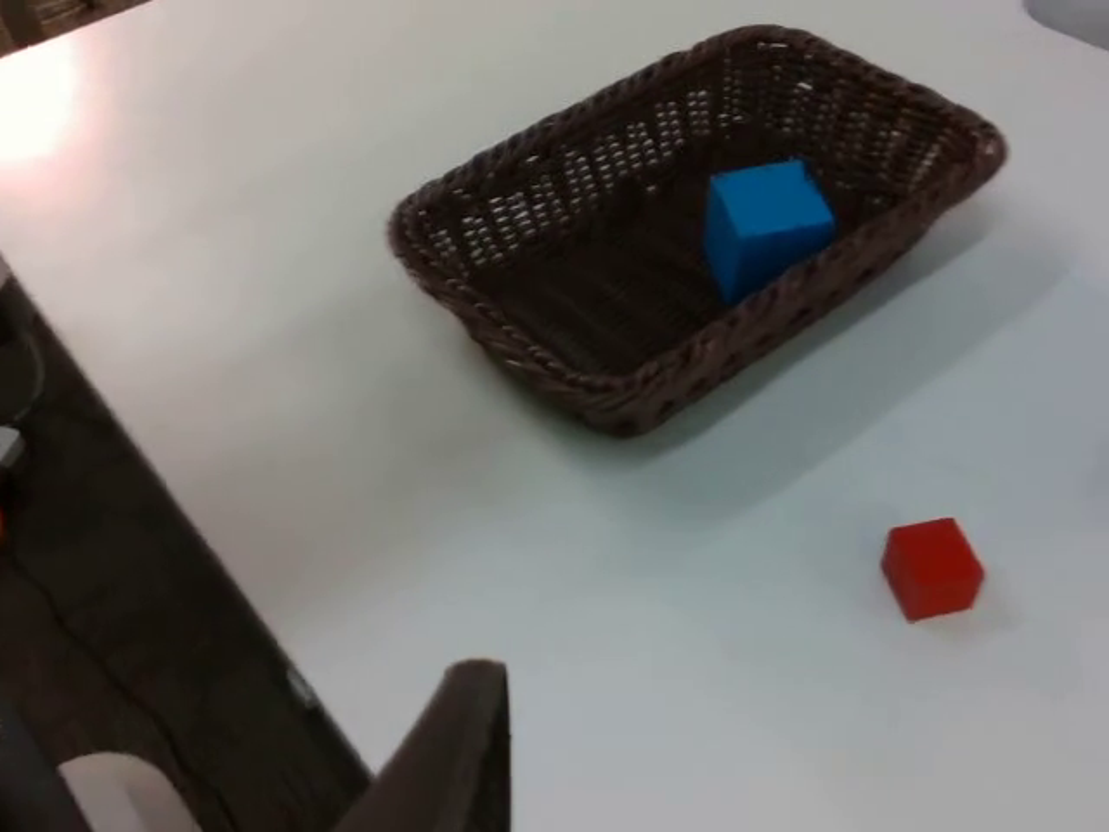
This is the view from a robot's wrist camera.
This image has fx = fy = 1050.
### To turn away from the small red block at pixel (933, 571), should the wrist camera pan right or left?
Left.

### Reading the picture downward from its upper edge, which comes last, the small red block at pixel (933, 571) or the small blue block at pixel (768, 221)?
The small red block.

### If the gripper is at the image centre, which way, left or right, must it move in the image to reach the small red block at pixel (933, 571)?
Right.

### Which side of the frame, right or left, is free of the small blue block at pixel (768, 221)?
Left.

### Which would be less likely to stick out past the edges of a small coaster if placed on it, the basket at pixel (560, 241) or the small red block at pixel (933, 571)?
The small red block.

